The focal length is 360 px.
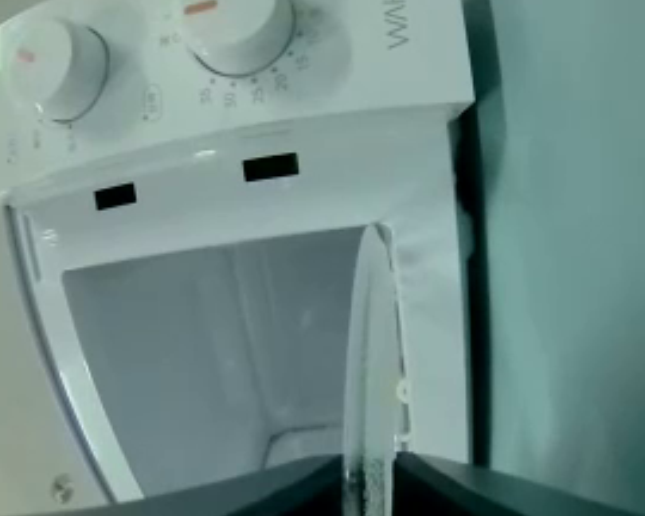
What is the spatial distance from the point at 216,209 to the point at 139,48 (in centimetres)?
7.2

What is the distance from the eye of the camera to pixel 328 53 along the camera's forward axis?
0.119 m

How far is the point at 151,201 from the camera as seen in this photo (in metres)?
0.166

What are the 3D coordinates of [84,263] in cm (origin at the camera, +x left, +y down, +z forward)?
(12.3, 0.2, 17.6)

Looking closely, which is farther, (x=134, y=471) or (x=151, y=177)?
(x=134, y=471)

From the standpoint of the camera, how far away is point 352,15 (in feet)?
0.381

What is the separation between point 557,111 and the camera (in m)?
0.092

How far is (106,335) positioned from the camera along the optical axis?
0.673ft

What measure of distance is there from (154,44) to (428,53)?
0.327 feet

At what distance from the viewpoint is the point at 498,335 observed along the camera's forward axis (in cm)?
16.6

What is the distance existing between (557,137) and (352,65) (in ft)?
0.237

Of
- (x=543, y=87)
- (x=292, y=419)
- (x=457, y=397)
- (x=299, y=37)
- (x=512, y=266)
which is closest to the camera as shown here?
(x=543, y=87)

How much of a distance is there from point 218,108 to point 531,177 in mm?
115

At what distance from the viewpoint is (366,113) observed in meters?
0.127

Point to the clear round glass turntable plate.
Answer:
[373,469]

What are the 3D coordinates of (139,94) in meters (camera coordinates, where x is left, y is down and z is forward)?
(0.069, -0.061, 0.127)

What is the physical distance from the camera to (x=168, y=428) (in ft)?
0.824
